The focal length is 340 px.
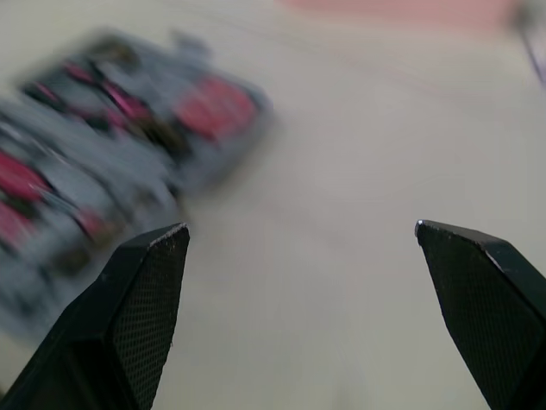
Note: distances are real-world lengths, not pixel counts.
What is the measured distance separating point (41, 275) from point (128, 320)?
0.540ft

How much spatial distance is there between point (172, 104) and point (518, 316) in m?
0.254

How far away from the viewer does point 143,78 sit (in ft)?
0.913

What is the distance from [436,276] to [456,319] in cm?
1.3

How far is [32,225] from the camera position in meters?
0.203

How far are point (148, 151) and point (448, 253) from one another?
0.672ft

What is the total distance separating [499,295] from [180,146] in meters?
0.214

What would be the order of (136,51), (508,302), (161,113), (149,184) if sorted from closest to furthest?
(508,302) → (149,184) → (161,113) → (136,51)

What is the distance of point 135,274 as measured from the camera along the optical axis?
0.214 feet

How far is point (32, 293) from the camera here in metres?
0.182

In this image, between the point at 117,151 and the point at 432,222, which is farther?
the point at 117,151

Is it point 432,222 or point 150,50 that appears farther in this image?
point 150,50

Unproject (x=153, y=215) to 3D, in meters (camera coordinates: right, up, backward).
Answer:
(-0.075, -0.007, -0.212)

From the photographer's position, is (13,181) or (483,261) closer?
(483,261)

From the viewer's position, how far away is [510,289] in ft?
0.203

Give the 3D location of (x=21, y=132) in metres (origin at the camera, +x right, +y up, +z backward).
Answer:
(-0.183, 0.053, -0.244)

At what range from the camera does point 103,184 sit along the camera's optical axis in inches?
8.52

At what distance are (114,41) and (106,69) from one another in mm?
40

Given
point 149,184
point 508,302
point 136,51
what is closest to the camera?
point 508,302

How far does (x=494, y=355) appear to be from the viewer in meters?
0.068

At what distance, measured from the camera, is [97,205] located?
0.682ft

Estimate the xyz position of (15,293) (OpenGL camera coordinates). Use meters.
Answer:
(-0.141, -0.048, -0.182)

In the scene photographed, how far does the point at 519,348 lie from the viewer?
0.200 feet
